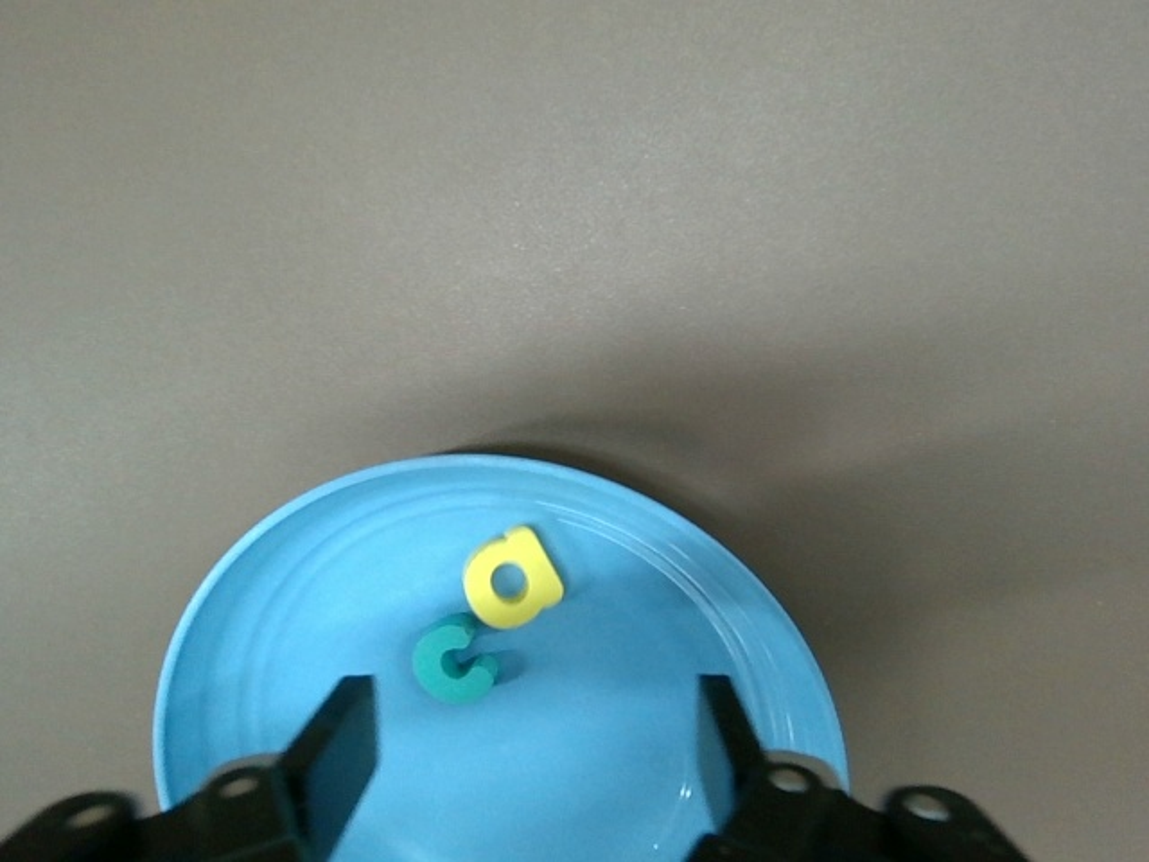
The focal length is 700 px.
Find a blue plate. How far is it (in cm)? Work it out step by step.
Position in the image: (571, 764)
Opposite edges: (166, 658), (812, 658)
Size in pixels = 812 − 166 = 646 px
Real size ≈ 17.8 cm
Depth = focal length × real size ÷ size in pixels = 700 × 17.8 ÷ 646 = 19.3 cm
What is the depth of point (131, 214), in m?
0.199
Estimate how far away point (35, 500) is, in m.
0.219
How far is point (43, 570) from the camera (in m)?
0.224
